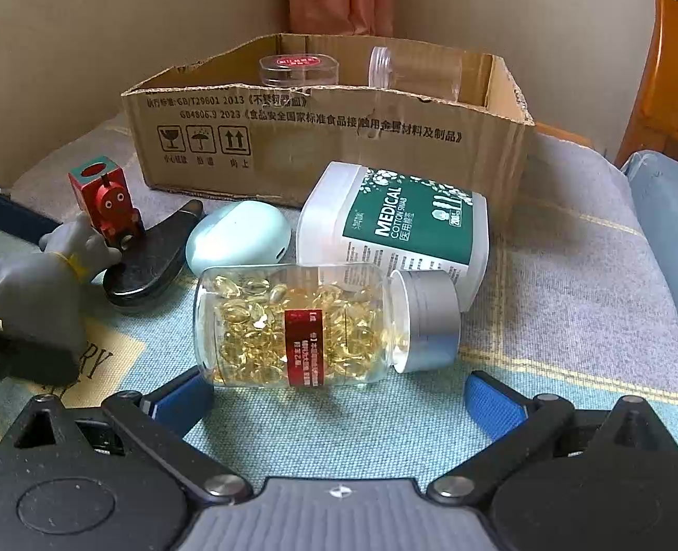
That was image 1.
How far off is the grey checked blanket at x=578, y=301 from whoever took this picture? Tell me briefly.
Estimated at 0.188 m.
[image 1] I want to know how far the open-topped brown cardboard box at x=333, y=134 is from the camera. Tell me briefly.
Maybe 0.206 m.
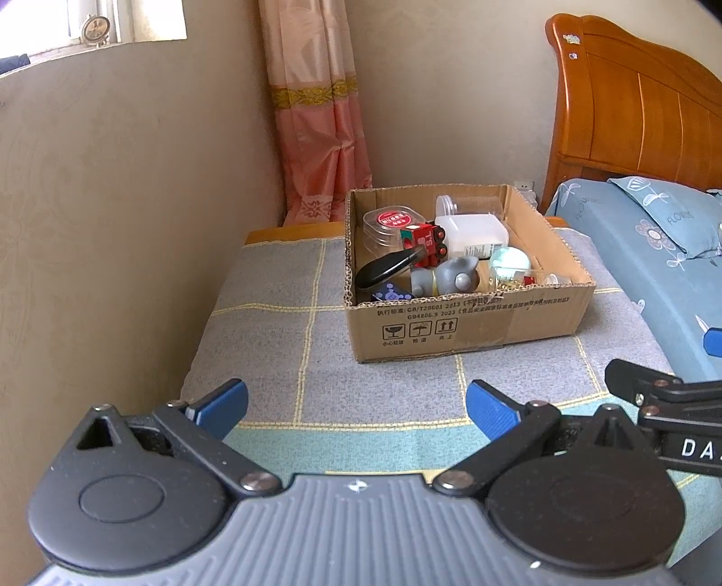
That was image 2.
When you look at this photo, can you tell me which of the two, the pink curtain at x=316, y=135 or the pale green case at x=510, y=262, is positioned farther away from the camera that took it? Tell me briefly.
The pink curtain, it's more distant.
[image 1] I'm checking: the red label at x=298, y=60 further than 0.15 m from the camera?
yes
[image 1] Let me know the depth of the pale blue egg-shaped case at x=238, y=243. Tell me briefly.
I'd estimate 0.185 m.
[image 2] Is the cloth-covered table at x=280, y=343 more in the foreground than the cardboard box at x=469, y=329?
no
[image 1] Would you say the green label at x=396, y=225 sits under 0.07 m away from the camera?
no
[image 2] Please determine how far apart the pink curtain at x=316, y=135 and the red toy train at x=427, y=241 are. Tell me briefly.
Looks like 0.577 m.
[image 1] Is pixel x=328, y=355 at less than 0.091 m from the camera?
no
